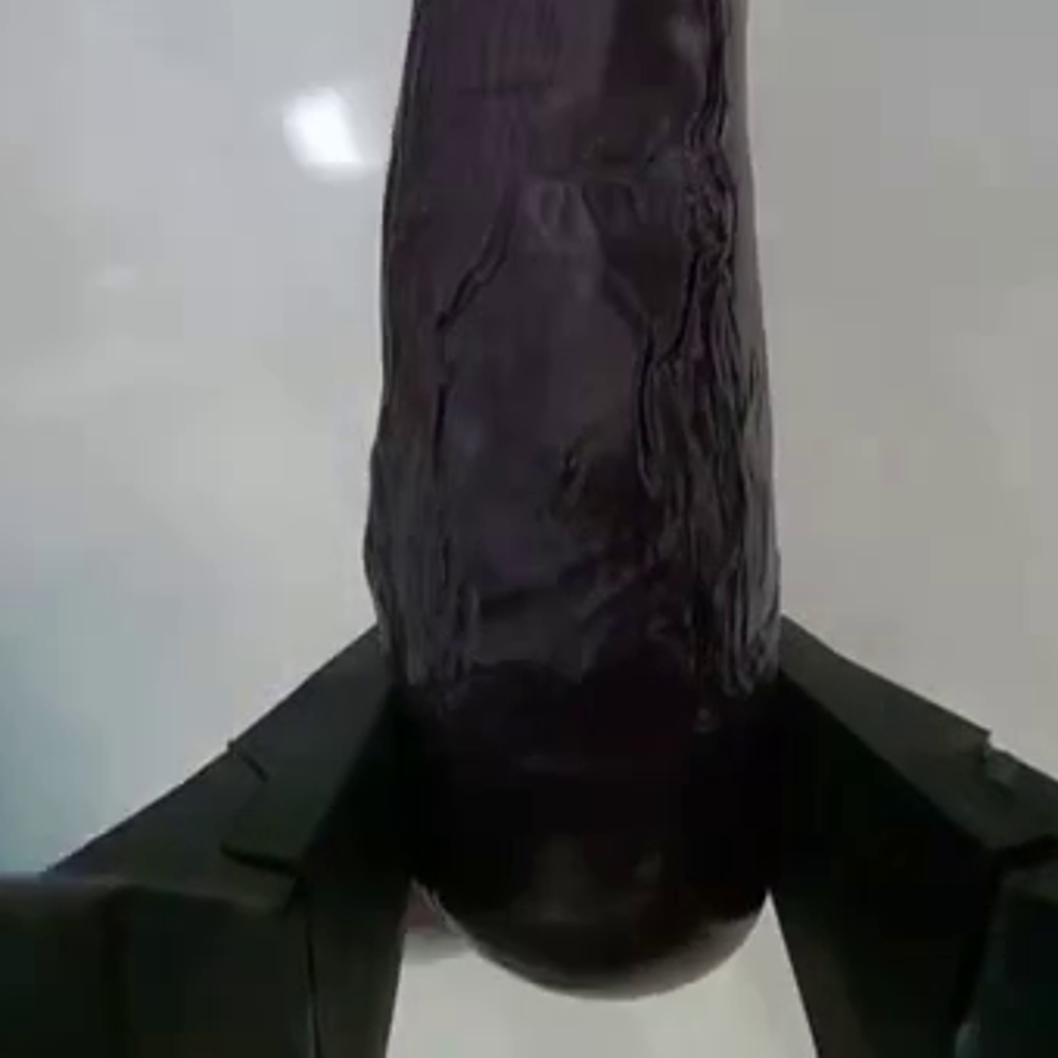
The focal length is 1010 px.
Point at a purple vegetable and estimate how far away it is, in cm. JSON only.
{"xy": [567, 539], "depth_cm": 7.5}
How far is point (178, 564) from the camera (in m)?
0.221
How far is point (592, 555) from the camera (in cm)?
7.5
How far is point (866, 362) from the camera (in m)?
0.201
